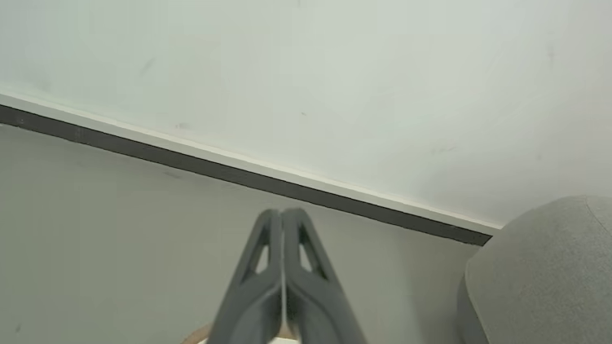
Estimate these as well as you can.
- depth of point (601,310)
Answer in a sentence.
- The depth of point (601,310) is 18.9in.
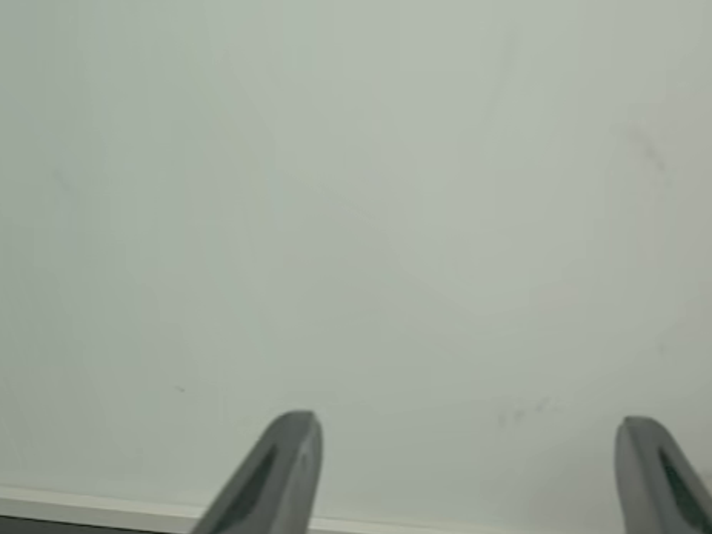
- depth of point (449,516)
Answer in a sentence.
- The depth of point (449,516) is 26.2in.
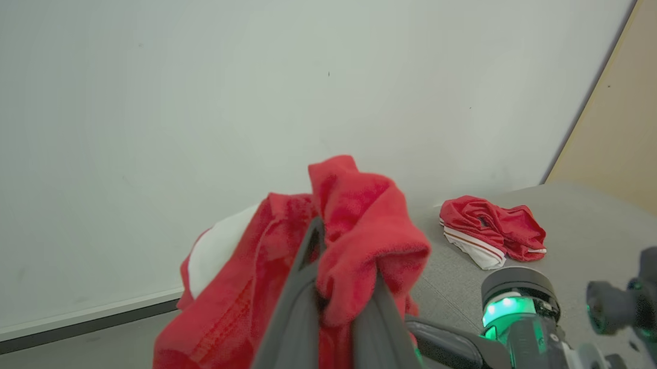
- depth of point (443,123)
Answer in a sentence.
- The depth of point (443,123) is 37.8in.
